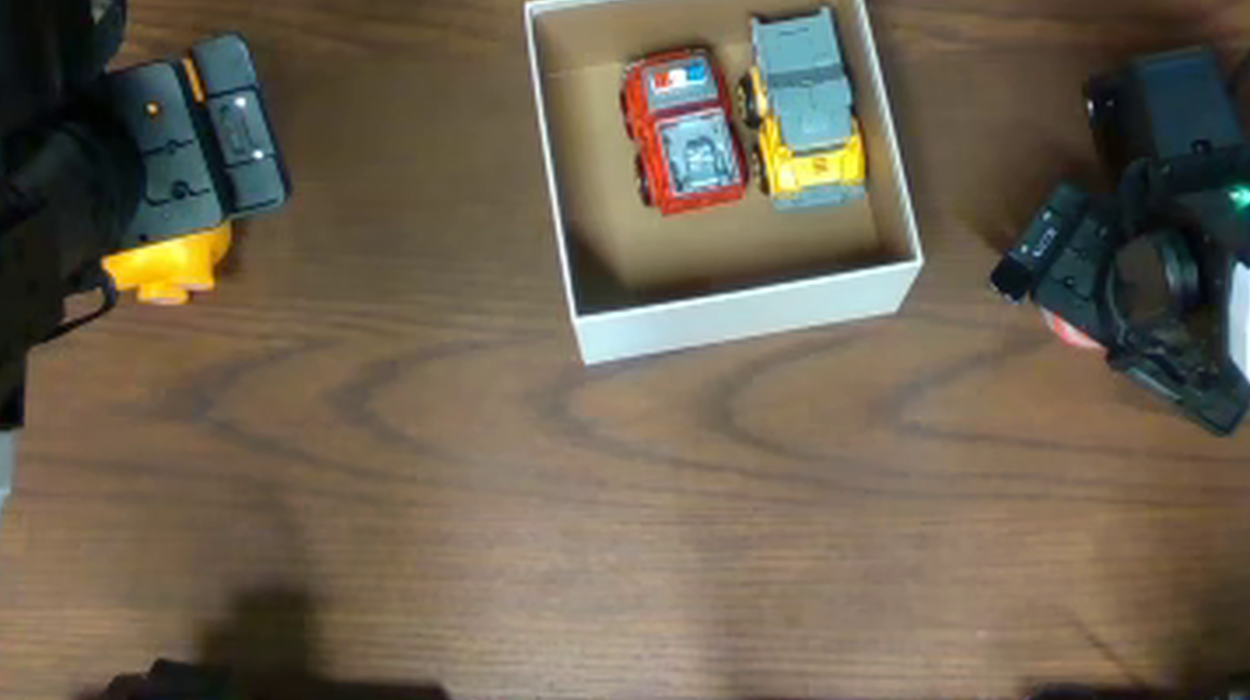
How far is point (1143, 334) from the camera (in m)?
0.749
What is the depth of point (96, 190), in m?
0.529
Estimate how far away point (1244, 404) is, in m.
0.804
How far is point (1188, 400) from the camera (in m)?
0.786
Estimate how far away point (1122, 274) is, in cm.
75.6
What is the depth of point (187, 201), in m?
0.583
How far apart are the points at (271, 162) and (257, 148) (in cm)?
0.7
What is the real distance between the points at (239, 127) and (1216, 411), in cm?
50.5
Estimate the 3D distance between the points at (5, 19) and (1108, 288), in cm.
52.4
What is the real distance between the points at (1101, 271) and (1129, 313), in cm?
6.0
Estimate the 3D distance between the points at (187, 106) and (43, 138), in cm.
6.6
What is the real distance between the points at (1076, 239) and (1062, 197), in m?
0.033
